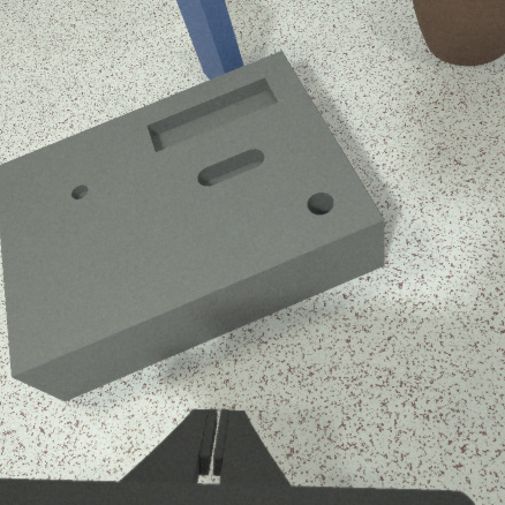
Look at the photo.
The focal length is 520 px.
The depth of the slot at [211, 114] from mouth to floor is 0.8 cm.
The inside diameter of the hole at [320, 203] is 1.0 cm.
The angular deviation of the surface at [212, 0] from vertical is 1°.
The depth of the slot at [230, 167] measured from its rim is 0.9 cm.
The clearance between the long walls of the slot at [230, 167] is 1.0 cm.
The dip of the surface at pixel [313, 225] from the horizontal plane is 0°.
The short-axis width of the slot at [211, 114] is 1.8 cm.
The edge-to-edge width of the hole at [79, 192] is 0.8 cm.
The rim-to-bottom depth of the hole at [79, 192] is 0.5 cm.
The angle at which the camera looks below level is 58°.
